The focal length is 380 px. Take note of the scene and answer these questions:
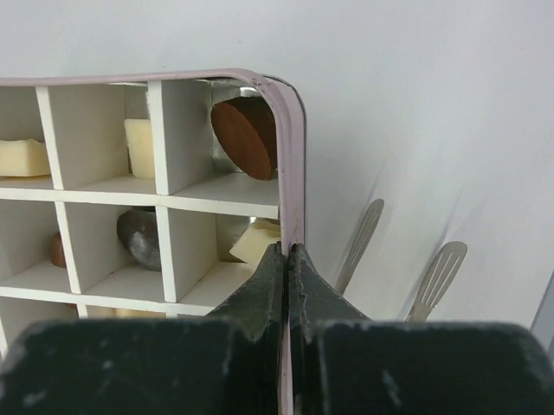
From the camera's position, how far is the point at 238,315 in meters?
0.079

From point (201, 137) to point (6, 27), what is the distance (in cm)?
25.1

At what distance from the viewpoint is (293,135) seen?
13.8 centimetres

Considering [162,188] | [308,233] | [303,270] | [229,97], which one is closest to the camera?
[303,270]

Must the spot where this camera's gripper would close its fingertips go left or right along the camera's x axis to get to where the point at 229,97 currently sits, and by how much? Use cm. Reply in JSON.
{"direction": "left", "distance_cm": 2.5}

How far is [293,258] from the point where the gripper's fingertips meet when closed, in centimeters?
2.6

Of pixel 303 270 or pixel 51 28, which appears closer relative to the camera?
pixel 303 270

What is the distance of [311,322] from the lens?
74mm

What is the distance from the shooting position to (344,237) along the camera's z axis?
301 mm

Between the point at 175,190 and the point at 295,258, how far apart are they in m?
0.056

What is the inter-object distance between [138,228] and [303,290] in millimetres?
105

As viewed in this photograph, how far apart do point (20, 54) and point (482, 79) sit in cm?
38.1

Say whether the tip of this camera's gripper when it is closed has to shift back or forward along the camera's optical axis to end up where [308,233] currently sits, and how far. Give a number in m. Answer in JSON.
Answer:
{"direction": "forward", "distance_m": 0.150}

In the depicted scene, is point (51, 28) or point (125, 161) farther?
point (51, 28)

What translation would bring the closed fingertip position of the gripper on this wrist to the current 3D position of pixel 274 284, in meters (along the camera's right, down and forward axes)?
(-0.005, 0.003, -0.050)

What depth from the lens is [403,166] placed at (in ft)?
1.011

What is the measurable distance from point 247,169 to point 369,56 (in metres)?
0.211

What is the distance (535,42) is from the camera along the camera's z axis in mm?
323

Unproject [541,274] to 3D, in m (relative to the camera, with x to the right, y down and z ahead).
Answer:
(0.225, 0.057, 0.308)

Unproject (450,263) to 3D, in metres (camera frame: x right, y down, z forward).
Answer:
(0.143, 0.046, 0.302)

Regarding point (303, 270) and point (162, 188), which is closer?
point (303, 270)

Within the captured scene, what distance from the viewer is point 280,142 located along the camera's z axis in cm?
12.4

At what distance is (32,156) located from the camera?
165 mm

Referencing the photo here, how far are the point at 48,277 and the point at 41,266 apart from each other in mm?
13

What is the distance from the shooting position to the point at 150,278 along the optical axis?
0.560ft

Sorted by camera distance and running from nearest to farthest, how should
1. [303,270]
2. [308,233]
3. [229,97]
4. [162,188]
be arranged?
[303,270], [162,188], [229,97], [308,233]

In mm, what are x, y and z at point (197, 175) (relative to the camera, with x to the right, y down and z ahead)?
(-34, -14, 163)
